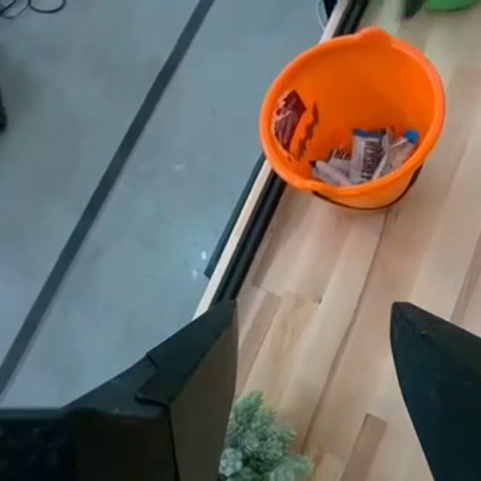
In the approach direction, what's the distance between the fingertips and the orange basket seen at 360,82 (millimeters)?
390 millimeters
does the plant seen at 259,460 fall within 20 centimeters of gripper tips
no
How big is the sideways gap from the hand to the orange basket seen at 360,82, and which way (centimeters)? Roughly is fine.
right 8 centimeters
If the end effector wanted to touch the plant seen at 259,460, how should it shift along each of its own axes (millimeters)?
left 25 millimeters / down 235 millimeters / forward 179 millimeters
